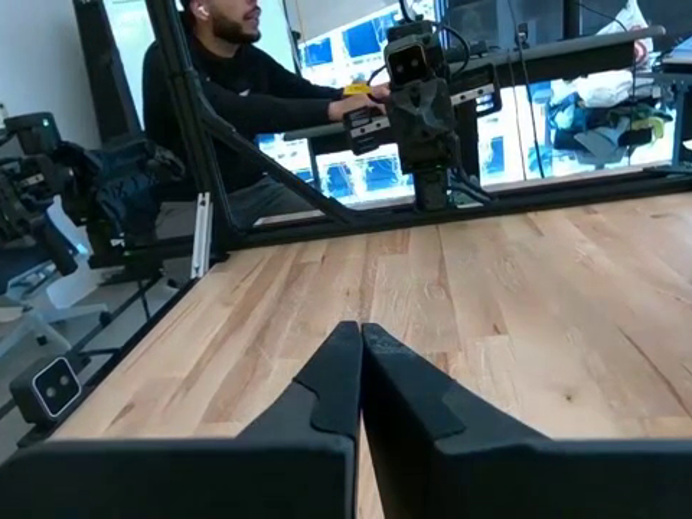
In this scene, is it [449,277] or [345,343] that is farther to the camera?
[449,277]

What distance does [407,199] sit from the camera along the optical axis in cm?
82.3

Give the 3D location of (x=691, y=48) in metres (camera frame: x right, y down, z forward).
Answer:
(1.486, -0.913, 2.102)

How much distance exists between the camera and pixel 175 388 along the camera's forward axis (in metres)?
0.432

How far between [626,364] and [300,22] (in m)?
3.456

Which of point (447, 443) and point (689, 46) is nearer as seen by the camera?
point (447, 443)

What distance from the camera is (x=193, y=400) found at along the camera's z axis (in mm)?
409

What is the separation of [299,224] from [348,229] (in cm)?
9.9

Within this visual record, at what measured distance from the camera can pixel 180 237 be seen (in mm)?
852

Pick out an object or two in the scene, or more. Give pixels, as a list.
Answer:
- person (225,80)

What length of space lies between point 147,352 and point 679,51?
2575 millimetres

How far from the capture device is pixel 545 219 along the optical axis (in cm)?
67.9

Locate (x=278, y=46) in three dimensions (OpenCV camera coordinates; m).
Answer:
(-0.455, -1.427, 3.112)

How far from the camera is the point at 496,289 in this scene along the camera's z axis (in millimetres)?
512

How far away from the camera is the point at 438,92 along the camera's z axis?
2.010ft

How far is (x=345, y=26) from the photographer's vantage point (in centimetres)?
330.0

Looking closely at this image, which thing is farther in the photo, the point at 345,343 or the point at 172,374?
the point at 172,374

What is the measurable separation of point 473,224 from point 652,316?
32.2 centimetres
